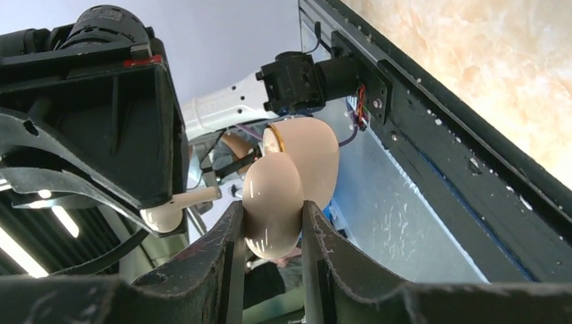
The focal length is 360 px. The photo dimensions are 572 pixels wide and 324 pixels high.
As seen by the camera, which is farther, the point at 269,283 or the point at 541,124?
the point at 269,283

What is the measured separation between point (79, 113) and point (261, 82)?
0.35 meters

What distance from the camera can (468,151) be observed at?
35.4 cm

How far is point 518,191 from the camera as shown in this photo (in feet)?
1.01

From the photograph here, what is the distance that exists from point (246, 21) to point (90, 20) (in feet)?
1.86

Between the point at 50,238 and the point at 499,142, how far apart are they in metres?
3.92

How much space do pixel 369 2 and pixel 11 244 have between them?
3.28m

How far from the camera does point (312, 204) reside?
0.433ft

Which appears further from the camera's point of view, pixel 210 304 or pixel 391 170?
pixel 391 170

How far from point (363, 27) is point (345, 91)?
3.98 inches

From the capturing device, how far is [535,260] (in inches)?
12.06

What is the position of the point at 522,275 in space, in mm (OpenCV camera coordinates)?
(214, 103, 321)

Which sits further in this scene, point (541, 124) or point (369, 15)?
point (369, 15)

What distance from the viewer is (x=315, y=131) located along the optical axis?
0.15 meters

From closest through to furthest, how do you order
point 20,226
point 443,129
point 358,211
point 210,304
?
point 210,304
point 443,129
point 358,211
point 20,226

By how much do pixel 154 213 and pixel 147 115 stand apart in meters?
0.06

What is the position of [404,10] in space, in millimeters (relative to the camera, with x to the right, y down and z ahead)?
(133, -171, 397)

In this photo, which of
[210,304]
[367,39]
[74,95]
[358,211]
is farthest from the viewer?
[358,211]

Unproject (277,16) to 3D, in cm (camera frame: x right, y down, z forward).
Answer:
(-1.9, -32.1, 78.1)

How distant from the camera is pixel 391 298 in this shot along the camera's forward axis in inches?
1.62

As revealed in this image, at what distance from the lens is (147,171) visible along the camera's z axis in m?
0.15

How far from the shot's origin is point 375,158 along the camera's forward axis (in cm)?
58.9

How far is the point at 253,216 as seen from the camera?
129 millimetres
